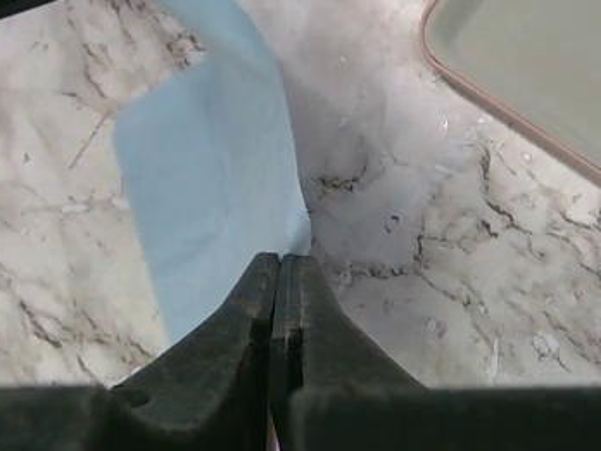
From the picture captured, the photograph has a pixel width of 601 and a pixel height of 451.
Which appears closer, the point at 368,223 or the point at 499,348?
the point at 499,348

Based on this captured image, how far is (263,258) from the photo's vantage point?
142 mm

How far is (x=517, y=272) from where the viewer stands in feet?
0.685

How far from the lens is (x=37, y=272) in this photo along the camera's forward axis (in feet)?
0.966

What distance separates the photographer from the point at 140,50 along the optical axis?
282 mm

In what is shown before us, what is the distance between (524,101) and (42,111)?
0.208 metres

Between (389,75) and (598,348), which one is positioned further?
(389,75)

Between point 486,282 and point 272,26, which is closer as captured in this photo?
point 486,282

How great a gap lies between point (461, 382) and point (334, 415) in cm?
19.0

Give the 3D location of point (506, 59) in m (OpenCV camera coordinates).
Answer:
(0.066, -0.053, 0.213)

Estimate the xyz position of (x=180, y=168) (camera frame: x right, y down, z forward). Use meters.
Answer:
(-0.046, -0.022, 0.263)

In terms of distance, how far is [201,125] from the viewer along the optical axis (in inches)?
10.20

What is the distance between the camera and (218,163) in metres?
0.251

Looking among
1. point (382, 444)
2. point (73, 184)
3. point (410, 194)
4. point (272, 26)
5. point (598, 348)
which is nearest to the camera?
point (382, 444)

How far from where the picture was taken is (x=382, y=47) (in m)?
0.235

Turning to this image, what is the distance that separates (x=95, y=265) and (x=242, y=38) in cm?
13.7

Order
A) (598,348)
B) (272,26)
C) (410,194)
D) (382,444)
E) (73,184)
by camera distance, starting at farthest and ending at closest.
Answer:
(73,184)
(272,26)
(410,194)
(598,348)
(382,444)

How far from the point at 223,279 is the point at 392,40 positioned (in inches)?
4.09

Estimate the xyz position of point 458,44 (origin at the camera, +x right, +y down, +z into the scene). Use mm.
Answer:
(52, -60, 220)

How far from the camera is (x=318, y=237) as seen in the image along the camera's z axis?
0.239 metres

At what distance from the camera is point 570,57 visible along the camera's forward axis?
205mm

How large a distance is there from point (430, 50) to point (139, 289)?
0.471 ft

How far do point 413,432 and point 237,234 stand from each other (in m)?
0.212
